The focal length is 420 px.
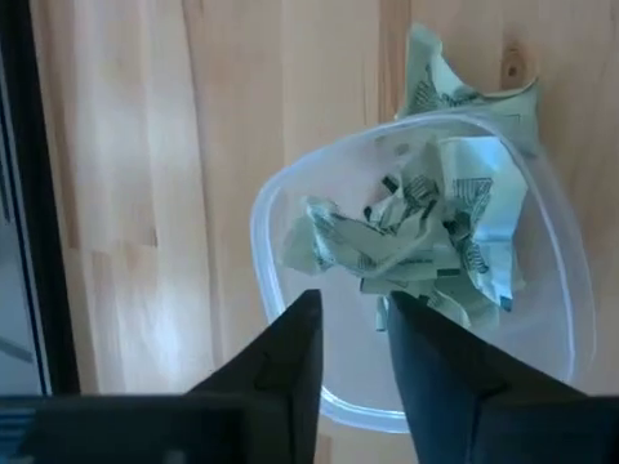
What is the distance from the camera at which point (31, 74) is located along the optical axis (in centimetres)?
26.1

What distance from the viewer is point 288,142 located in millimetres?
184

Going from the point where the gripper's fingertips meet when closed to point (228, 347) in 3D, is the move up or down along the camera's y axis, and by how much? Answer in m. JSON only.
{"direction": "down", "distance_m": 0.042}

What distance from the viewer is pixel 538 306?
144 mm

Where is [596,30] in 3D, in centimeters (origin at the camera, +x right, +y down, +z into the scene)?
(8.7, -6.1, 12.4)

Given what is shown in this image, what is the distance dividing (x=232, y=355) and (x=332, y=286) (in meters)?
0.08

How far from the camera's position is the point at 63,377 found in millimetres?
296

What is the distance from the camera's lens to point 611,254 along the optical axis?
0.13 metres

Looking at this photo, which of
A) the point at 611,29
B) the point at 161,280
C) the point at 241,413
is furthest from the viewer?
the point at 161,280

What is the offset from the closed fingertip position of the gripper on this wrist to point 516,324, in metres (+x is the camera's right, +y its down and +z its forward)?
(0.063, 0.013, 0.040)

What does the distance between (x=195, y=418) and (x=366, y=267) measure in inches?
3.30

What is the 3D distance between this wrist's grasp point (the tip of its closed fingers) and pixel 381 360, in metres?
0.08

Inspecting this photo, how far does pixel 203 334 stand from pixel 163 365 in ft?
0.15

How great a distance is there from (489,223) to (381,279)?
0.04m

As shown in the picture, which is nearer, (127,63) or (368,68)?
(368,68)

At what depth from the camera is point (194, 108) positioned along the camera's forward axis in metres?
0.21

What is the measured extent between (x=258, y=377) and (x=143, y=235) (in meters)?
0.20

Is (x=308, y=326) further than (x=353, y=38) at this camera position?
No

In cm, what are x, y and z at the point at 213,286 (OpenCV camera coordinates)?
(-5.1, 2.9, 22.1)

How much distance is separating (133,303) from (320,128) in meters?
0.17

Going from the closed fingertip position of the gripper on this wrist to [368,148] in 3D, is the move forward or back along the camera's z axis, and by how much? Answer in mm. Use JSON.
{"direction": "forward", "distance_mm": 52}

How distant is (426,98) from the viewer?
0.15 metres

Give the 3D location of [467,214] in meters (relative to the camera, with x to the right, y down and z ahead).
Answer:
(0.042, -0.005, 0.109)

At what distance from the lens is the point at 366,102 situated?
0.16 metres

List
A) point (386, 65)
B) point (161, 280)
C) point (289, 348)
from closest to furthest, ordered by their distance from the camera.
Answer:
point (289, 348) → point (386, 65) → point (161, 280)

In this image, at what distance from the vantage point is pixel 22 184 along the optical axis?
264 millimetres

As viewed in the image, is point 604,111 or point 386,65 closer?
point 604,111
